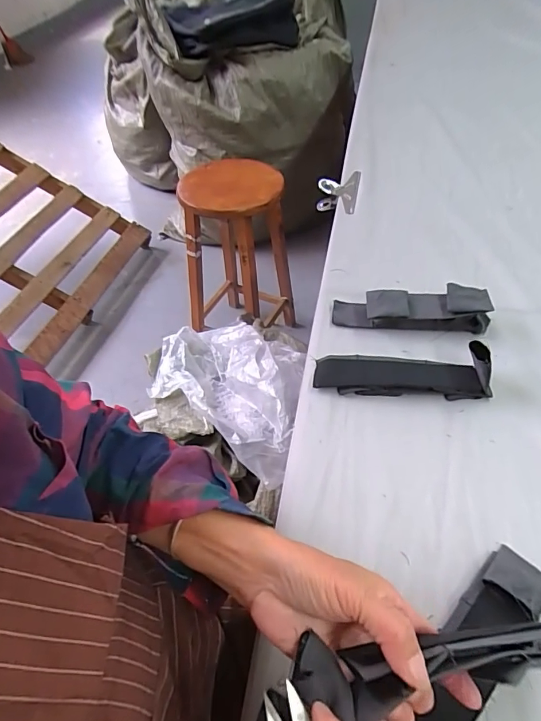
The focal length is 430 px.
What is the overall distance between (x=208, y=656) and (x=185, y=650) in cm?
3.0

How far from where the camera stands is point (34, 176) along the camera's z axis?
1.832m

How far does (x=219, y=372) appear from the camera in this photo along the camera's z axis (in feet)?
3.161

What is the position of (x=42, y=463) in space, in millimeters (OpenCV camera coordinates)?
(-114, 52, 216)

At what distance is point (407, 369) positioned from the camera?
0.502 metres

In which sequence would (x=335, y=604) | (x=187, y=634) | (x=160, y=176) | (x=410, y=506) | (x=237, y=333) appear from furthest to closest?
1. (x=160, y=176)
2. (x=237, y=333)
3. (x=410, y=506)
4. (x=187, y=634)
5. (x=335, y=604)

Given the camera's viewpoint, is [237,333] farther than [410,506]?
Yes

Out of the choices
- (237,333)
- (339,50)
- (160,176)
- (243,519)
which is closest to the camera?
(243,519)

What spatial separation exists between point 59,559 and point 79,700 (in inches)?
2.55

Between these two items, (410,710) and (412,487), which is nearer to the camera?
(410,710)

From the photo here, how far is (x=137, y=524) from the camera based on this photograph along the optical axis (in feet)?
1.057

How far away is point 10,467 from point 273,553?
0.543 feet

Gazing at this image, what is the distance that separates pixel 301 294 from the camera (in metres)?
1.705

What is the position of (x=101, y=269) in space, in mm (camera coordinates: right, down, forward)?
(-680, -367, 1727)

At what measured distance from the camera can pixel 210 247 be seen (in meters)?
2.000

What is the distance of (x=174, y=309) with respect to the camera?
1724mm

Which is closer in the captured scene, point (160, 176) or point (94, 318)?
point (94, 318)

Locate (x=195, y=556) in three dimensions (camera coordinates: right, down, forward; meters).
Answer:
(-0.053, 0.140, 0.308)

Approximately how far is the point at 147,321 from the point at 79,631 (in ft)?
5.210

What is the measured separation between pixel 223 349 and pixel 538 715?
817mm

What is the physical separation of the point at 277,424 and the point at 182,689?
0.514 metres

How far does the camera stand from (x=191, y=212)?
3.694ft

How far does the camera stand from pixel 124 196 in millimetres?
2361
